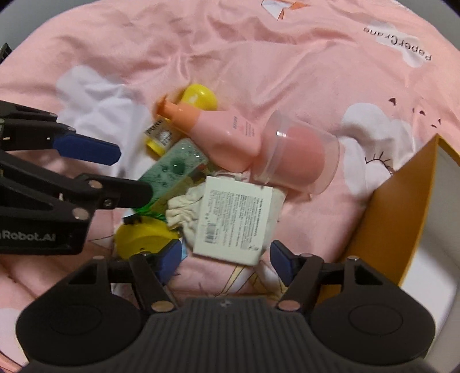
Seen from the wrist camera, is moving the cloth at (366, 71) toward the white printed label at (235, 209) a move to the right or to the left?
left

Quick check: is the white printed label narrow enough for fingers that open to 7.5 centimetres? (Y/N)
Y

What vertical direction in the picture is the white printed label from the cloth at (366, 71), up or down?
down

